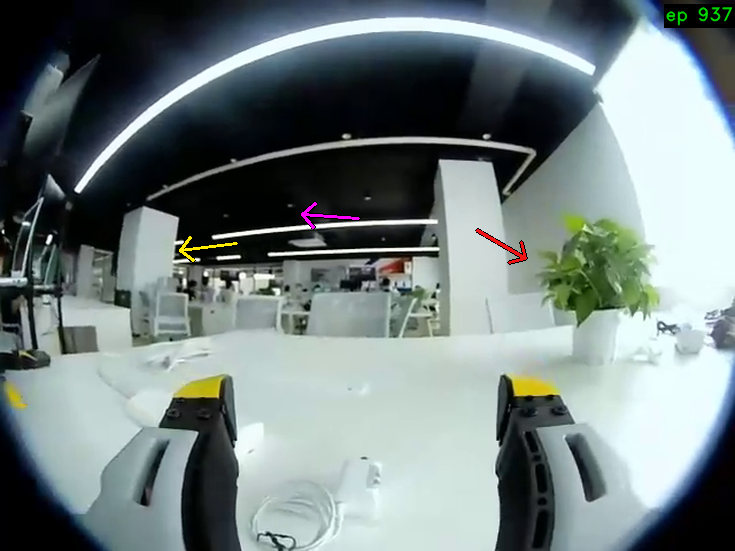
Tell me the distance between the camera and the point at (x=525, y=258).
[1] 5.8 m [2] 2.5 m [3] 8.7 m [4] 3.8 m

[2]

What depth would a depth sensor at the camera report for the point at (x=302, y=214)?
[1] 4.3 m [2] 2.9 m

[1]

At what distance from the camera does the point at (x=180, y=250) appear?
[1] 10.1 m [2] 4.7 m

[2]

